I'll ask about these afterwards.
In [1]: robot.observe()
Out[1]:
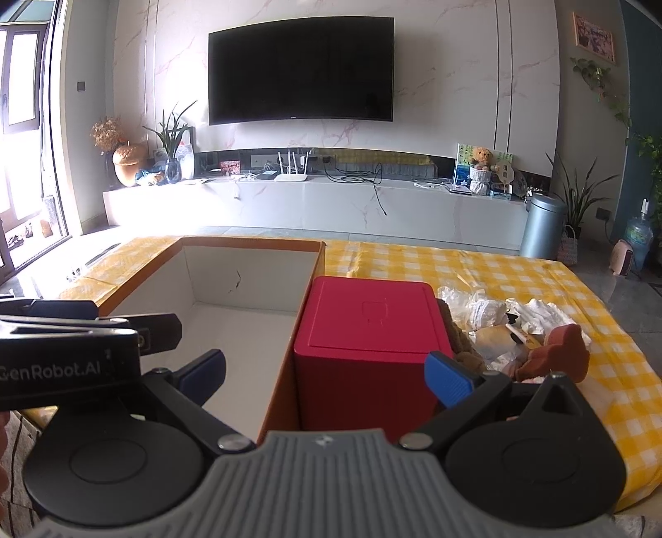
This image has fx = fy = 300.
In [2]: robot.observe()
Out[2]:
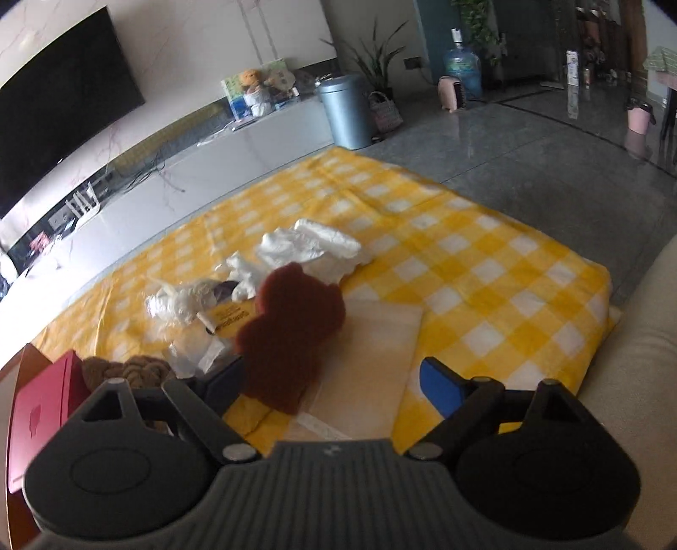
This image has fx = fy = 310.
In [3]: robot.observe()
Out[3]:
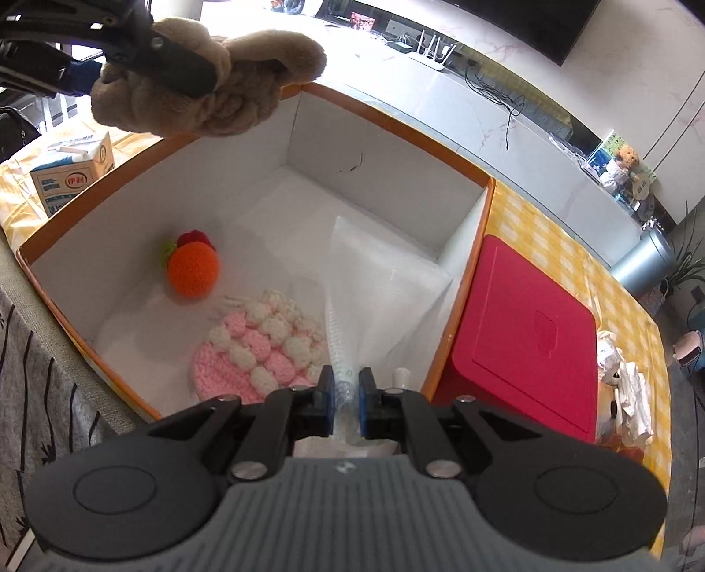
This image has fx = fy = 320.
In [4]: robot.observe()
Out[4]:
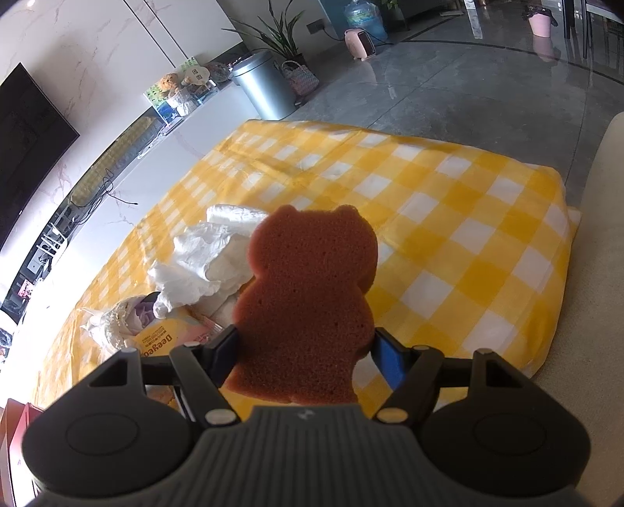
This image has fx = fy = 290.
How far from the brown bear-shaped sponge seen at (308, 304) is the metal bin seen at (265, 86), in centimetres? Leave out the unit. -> 156
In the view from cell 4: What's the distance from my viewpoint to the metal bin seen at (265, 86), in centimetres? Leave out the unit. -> 134
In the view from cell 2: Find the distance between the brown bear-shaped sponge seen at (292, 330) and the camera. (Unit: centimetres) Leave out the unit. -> 24
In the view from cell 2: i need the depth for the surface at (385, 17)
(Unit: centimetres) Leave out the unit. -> 156
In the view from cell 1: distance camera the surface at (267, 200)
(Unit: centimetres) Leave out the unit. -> 182
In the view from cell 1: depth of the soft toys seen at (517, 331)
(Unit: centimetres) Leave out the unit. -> 31
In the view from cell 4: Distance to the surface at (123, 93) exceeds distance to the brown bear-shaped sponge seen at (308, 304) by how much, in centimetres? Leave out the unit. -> 112
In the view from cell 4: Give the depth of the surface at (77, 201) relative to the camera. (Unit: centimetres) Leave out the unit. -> 137
